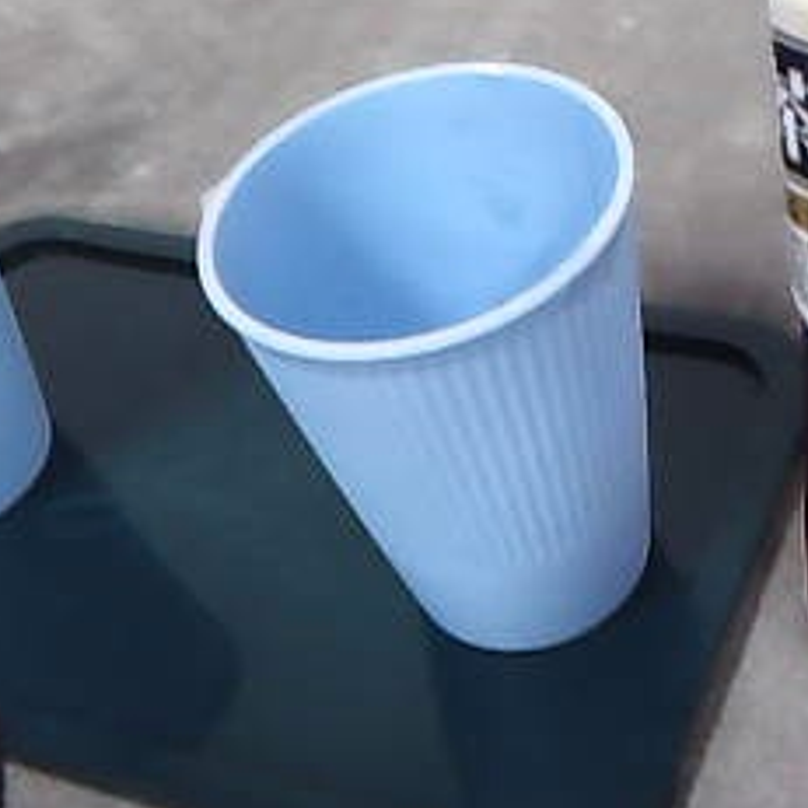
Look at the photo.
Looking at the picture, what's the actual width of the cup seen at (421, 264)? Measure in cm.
Roughly 7.2 cm

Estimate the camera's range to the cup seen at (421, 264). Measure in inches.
Roughly 13.2 in

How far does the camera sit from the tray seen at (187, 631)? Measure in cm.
Roughly 36.5 cm

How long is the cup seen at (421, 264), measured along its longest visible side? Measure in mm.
Roughly 116 mm

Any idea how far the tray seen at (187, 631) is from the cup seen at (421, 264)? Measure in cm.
Roughly 10.4 cm

